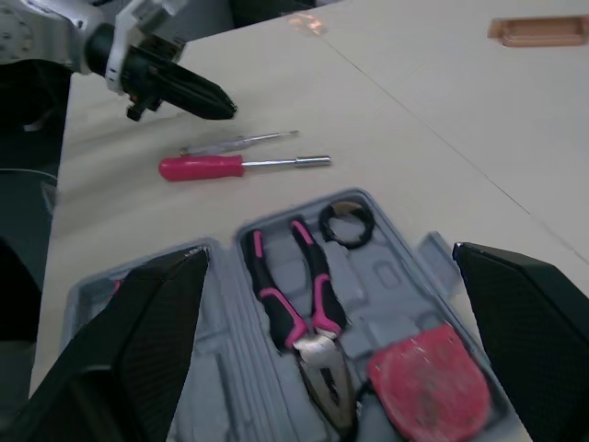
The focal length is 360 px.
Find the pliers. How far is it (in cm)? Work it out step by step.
Position in the image: (319, 358)
Edges: (273, 341), (345, 316)
Span in the image = √((345 − 273)² + (341 − 316)²) = 76 px
Real span ≈ 5.1 cm
Distance = focal length × real span ÷ span in the image = 360 × 5.1 ÷ 76 = 24.2 cm
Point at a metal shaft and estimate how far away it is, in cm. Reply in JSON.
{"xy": [319, 160], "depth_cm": 36.9}
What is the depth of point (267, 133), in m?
0.42
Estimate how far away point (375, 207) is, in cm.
30.4
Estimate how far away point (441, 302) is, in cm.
24.2
